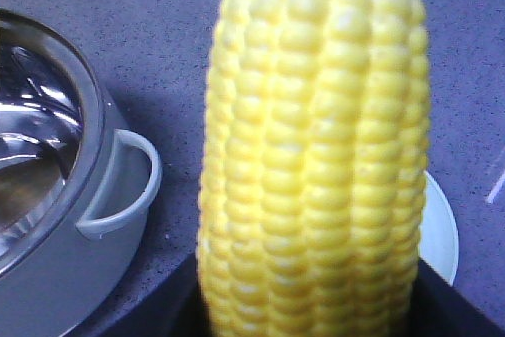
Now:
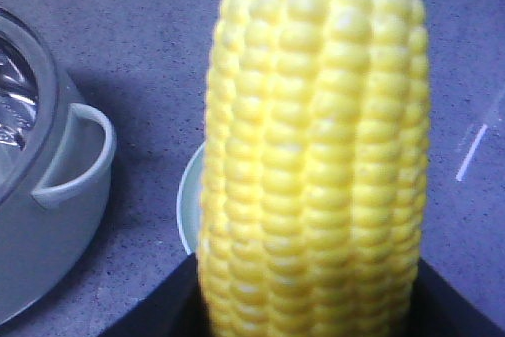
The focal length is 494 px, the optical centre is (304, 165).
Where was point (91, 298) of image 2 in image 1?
hidden
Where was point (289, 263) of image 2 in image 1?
moved
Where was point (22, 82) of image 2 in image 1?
[64, 101]
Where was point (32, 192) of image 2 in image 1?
[77, 224]
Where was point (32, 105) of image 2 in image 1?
[72, 124]
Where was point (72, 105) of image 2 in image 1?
[117, 131]
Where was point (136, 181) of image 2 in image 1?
[173, 203]
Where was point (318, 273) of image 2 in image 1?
moved
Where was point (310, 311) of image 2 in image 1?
moved
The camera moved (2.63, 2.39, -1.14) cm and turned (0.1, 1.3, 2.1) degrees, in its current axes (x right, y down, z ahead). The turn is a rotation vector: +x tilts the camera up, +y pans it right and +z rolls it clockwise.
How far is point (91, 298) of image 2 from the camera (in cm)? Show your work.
In image 1: hidden, so can't triangulate
Estimated depth ≈ 39.2 cm
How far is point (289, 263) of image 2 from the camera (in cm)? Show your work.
In image 1: it moved, so can't triangulate
Estimated depth ≈ 8.7 cm
